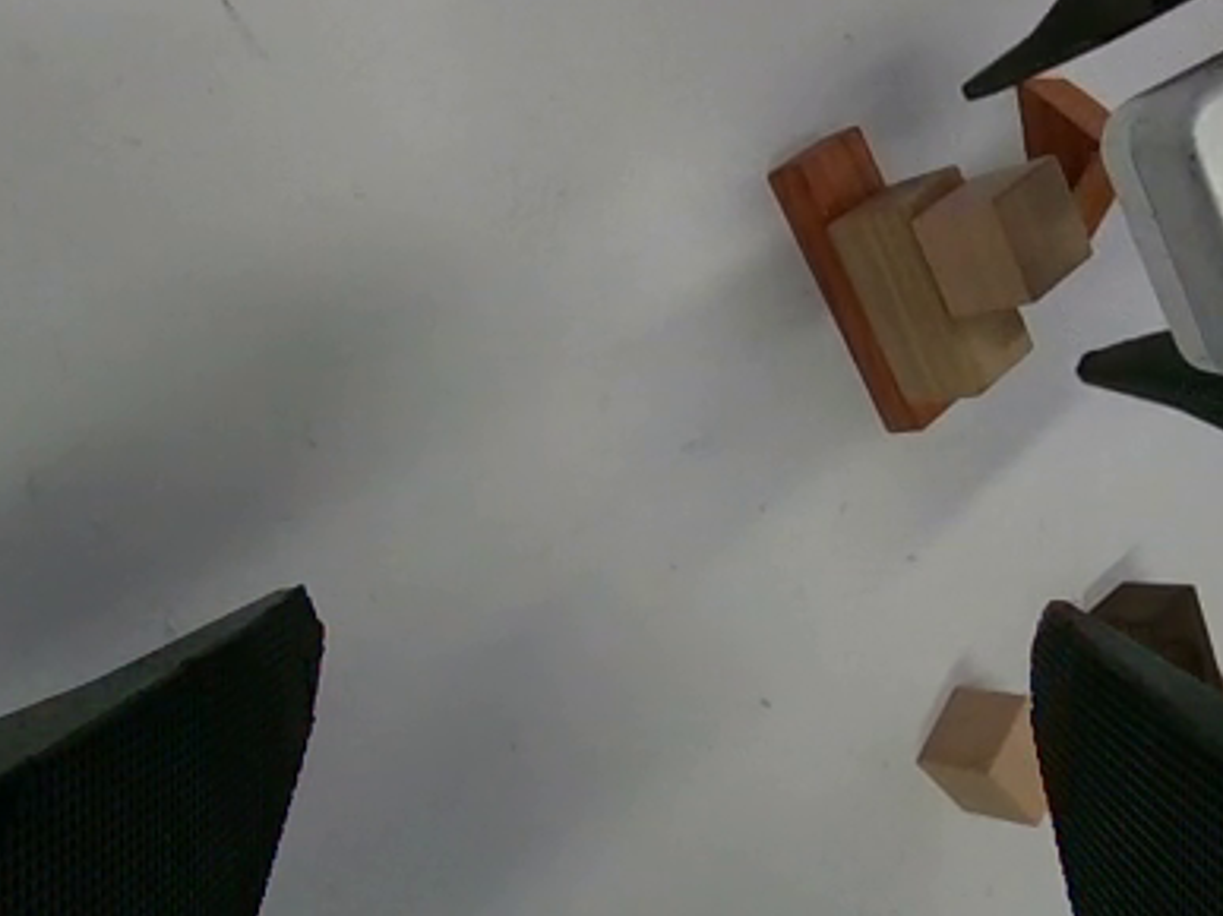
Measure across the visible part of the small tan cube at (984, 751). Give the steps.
Actual size: about 3.8 cm
Endpoints: (984, 690), (984, 813)
Size in pixels = 813 - 690 = 123 px
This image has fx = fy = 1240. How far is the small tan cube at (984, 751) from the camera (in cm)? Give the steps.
Depth = focal length * actual size / size in pixels = 1240 * 3.8 / 123 = 38.3 cm
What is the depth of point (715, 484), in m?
0.348
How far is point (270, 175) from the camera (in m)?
0.276
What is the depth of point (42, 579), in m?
0.246
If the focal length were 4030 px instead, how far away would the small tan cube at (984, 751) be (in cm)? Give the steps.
Depth = focal length * actual size / size in pixels = 4030 * 3.8 / 123 = 124.5 cm
